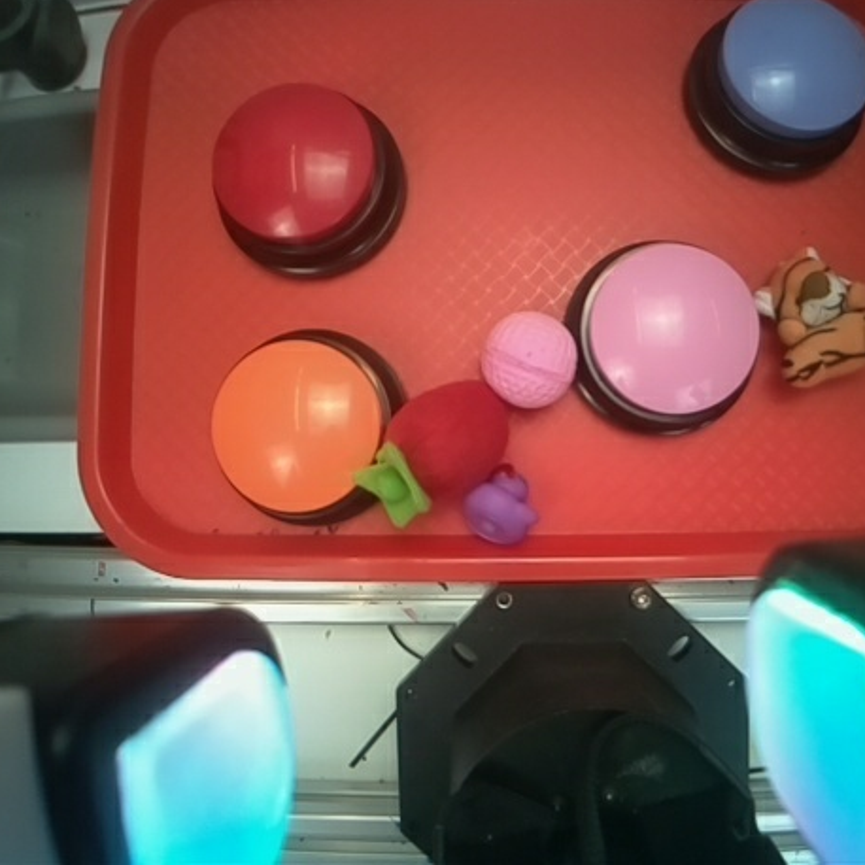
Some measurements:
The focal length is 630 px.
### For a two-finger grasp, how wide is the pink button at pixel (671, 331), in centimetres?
Approximately 7.3 cm.

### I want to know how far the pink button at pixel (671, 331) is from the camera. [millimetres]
Approximately 255 mm.

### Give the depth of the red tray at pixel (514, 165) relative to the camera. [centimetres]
Approximately 29.6 cm.

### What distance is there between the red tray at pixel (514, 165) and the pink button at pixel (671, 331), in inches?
Approximately 4.5 in.

